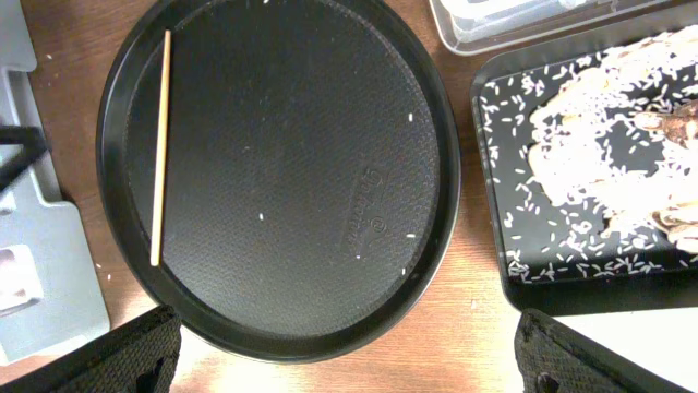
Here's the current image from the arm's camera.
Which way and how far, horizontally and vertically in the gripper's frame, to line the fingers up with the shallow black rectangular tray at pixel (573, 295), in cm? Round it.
17 centimeters right; 11 centimeters down

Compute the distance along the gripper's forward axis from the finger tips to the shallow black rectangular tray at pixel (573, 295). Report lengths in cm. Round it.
14 centimeters

